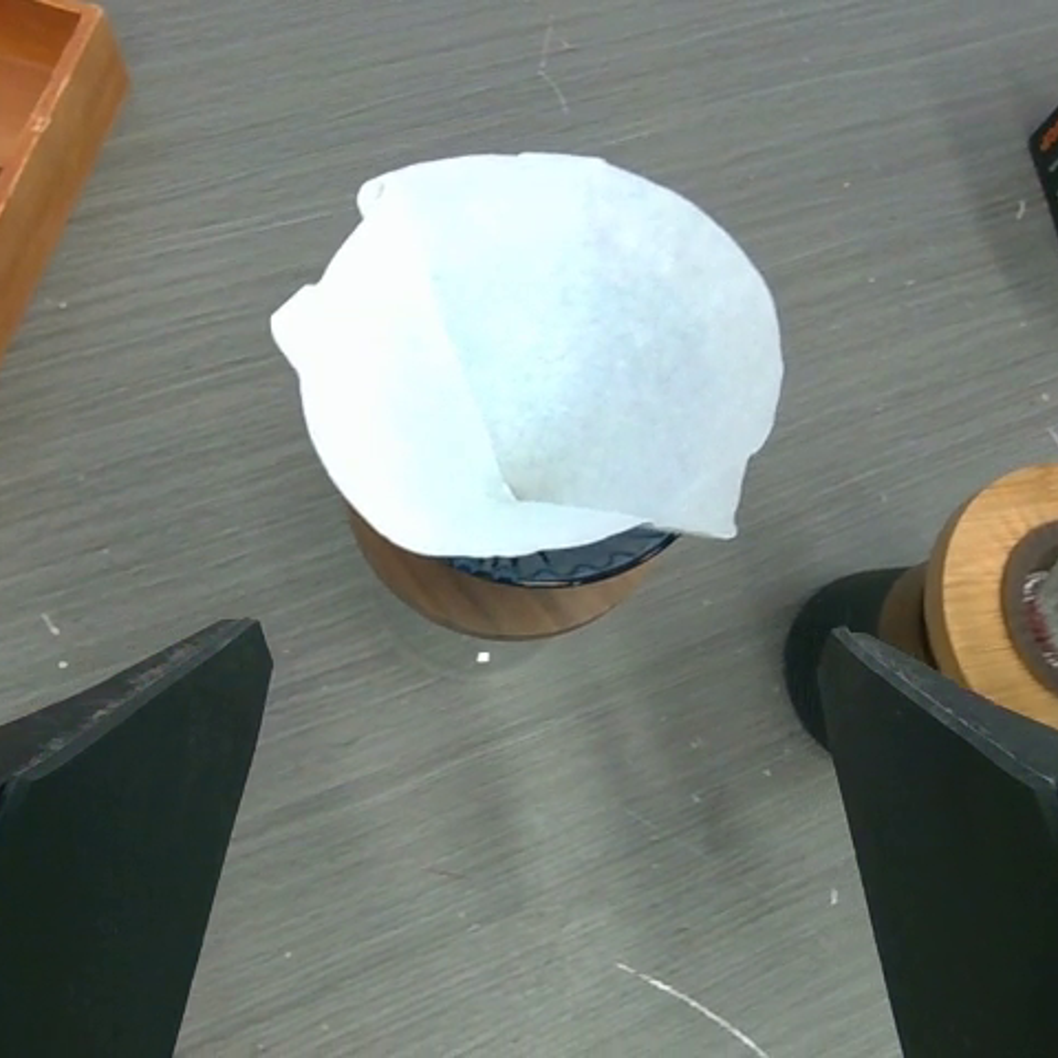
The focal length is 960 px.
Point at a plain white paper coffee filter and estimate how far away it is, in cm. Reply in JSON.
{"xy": [530, 336], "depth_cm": 25.5}
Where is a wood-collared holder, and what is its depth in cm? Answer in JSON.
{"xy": [953, 611], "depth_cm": 29.1}
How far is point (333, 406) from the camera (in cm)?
19.9
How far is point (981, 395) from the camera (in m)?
0.485
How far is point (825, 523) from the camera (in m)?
0.452
